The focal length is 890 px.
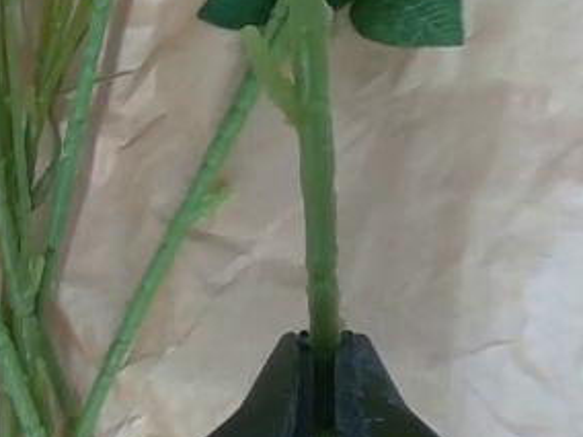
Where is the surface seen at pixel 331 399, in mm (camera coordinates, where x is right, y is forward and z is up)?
(5, 118, -24)

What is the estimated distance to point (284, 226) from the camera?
0.839 ft

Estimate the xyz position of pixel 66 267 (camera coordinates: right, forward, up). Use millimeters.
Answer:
(-66, 263, -15)

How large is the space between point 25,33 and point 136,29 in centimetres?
3.2

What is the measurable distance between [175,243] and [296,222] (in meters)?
0.035

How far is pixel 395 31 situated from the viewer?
0.247m

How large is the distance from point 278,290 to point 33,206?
71 mm

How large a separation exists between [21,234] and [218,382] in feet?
0.223

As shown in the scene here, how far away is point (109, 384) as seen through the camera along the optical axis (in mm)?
257

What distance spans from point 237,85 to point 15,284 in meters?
0.083

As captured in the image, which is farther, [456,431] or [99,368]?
[99,368]

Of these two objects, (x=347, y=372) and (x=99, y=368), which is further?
(x=99, y=368)

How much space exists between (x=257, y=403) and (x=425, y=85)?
16.4 centimetres

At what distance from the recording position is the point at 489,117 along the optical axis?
24.7 centimetres

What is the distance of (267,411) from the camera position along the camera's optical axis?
0.105 metres

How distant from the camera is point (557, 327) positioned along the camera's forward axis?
234 mm

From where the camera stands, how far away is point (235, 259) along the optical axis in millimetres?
256

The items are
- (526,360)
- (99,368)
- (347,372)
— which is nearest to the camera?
(347,372)

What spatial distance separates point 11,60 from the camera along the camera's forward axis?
25.0 centimetres

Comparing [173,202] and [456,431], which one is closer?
[456,431]

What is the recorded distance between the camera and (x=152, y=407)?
259 mm

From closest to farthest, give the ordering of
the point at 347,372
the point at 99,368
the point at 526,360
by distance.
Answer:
the point at 347,372 < the point at 526,360 < the point at 99,368

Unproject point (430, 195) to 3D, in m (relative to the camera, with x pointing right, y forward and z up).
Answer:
(0.039, 0.248, 0.006)
